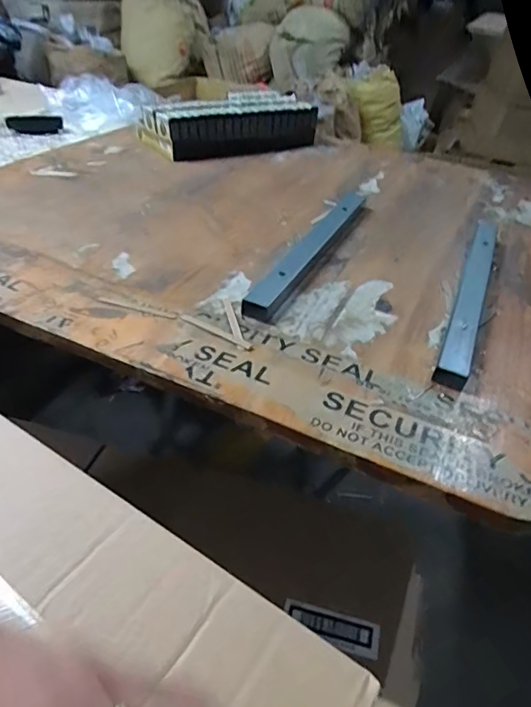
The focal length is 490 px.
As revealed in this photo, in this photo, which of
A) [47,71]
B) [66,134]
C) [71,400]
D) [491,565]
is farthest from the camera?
[47,71]

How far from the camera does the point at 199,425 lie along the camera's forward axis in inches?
55.18

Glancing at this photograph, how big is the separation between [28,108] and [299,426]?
1.253 metres

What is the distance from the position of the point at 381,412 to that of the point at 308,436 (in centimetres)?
7.6

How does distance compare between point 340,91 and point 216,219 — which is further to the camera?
point 340,91

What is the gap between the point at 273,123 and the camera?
3.287 ft

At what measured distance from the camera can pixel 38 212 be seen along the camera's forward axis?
0.709m

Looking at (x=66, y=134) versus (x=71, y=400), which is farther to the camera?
(x=71, y=400)

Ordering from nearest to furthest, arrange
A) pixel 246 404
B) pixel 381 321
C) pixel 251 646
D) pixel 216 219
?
1. pixel 251 646
2. pixel 246 404
3. pixel 381 321
4. pixel 216 219

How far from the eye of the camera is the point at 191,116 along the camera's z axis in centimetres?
95.6

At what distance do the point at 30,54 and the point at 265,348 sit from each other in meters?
2.398

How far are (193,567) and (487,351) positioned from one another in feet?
1.252

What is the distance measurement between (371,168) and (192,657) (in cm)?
93.1

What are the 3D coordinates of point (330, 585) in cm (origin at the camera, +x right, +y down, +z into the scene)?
(9.0, 32.0, 68.1)

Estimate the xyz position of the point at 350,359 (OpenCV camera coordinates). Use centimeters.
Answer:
(8.7, 0.6, 50.3)

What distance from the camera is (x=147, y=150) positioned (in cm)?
96.1

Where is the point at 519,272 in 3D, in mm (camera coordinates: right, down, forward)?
(355, -114, 692)

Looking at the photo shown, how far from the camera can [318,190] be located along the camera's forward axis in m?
0.882

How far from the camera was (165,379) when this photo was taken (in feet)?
1.511

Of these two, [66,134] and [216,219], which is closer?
[216,219]

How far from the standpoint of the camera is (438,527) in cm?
125.1

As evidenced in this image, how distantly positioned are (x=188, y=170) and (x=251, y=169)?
12.0cm

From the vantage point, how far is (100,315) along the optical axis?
536 millimetres
